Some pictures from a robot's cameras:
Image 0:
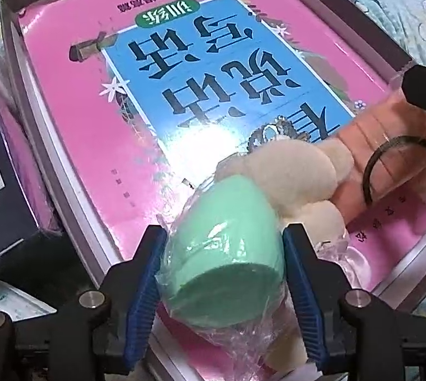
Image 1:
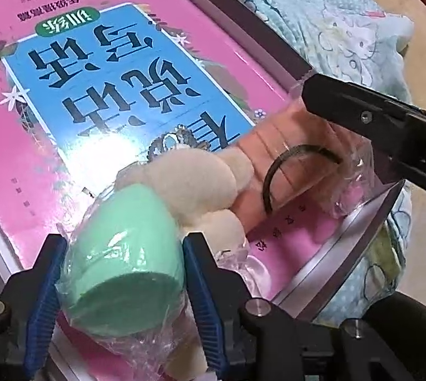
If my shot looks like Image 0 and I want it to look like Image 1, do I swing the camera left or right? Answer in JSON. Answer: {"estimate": "right"}
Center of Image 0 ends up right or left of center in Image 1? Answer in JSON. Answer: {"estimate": "left"}
